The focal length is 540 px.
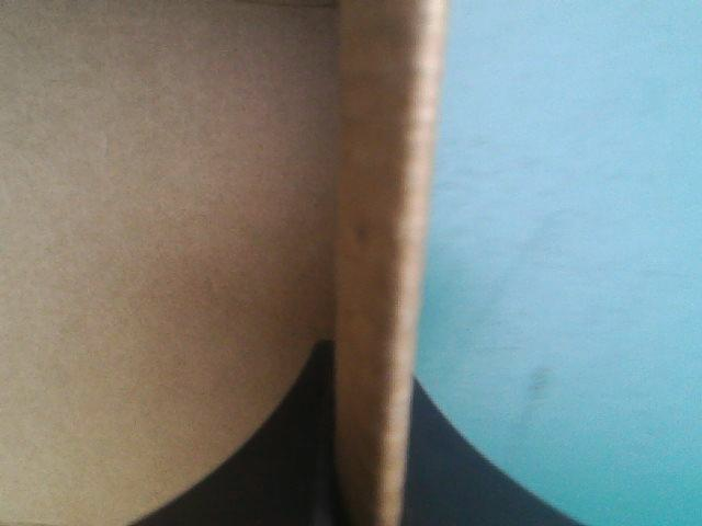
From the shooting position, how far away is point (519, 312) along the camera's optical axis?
18.7 cm

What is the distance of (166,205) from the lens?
0.502ft

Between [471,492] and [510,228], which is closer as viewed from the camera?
[471,492]

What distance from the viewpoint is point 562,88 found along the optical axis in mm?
177

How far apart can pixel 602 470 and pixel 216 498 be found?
17.5cm

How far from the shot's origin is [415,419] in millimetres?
87

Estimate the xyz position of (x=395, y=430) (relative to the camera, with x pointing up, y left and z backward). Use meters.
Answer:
(-0.023, -0.005, -0.064)

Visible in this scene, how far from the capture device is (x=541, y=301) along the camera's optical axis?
0.187 metres

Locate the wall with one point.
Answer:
[378, 219]

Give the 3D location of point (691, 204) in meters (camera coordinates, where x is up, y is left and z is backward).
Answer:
(0.011, -0.114, -0.183)

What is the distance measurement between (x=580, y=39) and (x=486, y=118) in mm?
38

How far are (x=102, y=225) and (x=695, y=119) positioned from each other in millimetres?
188

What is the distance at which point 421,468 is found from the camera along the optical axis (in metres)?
0.072

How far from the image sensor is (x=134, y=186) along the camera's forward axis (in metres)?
0.152

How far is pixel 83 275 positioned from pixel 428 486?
0.409ft

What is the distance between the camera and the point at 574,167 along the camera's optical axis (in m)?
0.181

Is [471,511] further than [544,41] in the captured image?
No

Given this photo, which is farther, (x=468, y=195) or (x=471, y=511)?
(x=468, y=195)
